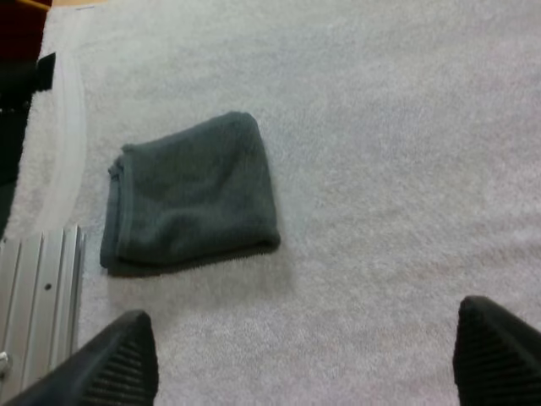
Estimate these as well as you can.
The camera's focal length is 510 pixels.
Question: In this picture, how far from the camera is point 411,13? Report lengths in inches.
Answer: 24.1in

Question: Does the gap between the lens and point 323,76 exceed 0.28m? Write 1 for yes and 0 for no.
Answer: 1

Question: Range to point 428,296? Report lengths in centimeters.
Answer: 39.6cm

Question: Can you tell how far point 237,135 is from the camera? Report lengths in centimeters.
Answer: 48.4cm

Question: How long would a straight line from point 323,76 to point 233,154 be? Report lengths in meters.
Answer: 0.159m

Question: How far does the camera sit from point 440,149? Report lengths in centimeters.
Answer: 48.2cm

